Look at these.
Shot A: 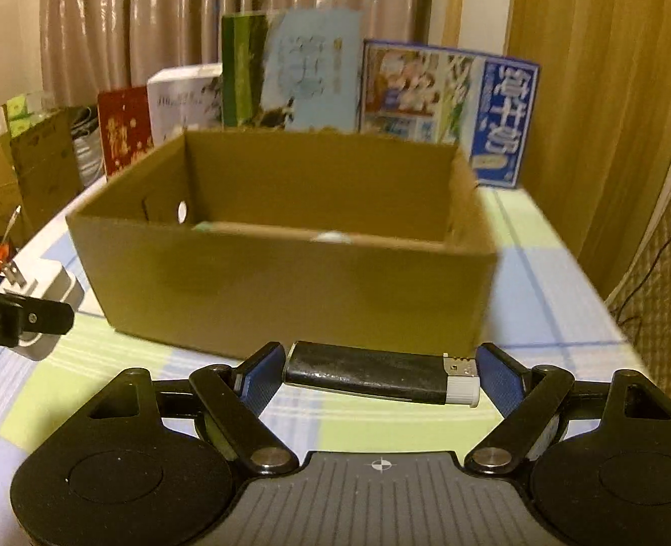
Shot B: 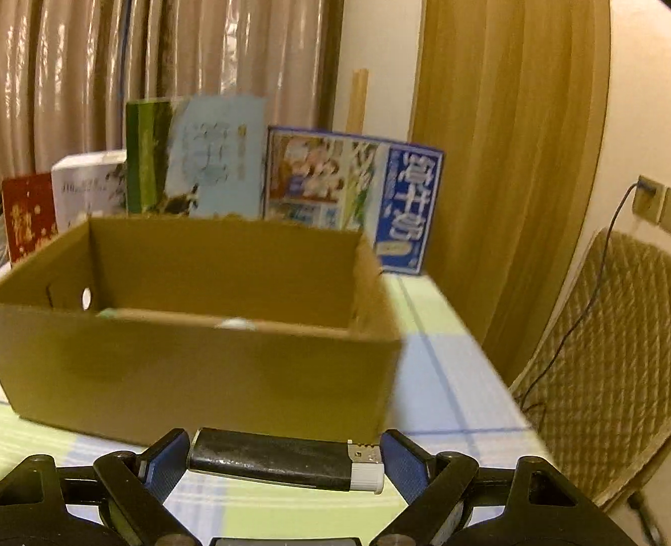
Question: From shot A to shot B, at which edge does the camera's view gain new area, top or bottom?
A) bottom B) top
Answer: B) top

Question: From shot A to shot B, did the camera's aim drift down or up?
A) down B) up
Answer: B) up

